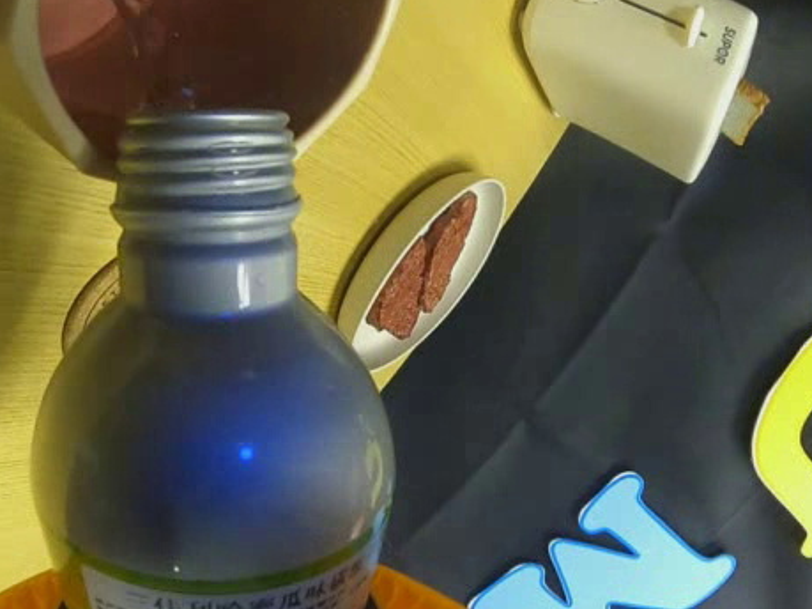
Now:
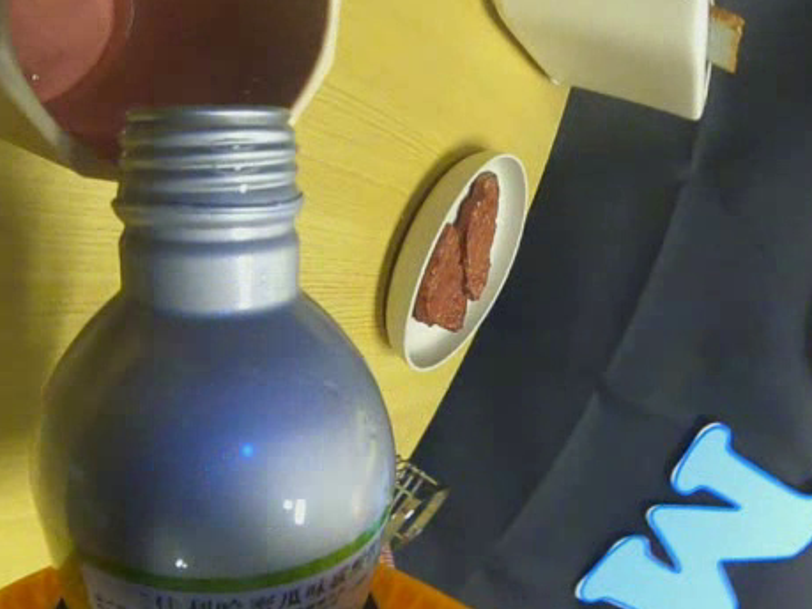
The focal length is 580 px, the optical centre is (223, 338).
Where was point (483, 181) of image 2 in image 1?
[463, 200]
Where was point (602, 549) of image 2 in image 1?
[500, 570]
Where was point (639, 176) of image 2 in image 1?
[612, 220]
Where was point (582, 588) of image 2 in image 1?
[475, 604]
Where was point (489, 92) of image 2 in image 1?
[490, 115]
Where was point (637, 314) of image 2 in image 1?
[580, 351]
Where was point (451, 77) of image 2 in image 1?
[458, 94]
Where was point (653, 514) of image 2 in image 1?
[555, 546]
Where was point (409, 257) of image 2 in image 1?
[375, 262]
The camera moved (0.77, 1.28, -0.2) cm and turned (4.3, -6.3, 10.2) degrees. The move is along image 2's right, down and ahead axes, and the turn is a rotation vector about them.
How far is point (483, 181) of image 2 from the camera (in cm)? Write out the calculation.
Same point in image 1: (463, 200)
Lens distortion: too large to triangulate
Estimated depth ≈ 43.1 cm
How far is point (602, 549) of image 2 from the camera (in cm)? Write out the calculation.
Same point in image 1: (500, 570)
Lens distortion: too large to triangulate
Estimated depth ≈ 60.9 cm
